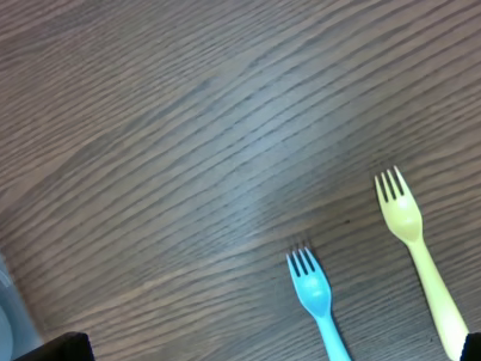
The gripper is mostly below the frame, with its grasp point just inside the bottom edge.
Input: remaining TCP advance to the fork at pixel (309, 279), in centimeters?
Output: 17.6 cm or so.
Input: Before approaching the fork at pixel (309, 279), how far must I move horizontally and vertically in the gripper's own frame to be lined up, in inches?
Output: Shift 1.1 in right and 3.8 in down.
